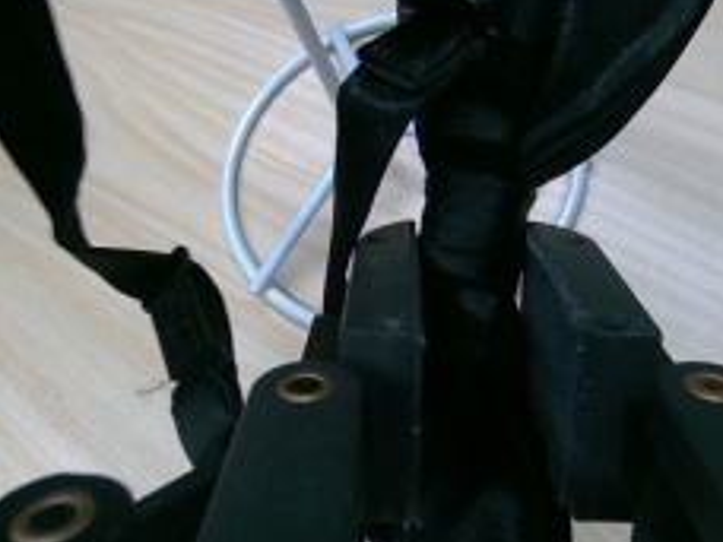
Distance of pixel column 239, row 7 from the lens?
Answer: ~30.8 cm
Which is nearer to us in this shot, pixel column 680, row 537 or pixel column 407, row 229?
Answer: pixel column 680, row 537
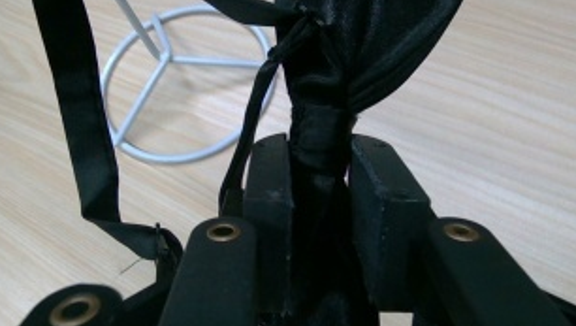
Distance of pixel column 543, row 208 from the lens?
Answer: ~23.7 cm
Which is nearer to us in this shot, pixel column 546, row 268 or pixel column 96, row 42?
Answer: pixel column 546, row 268
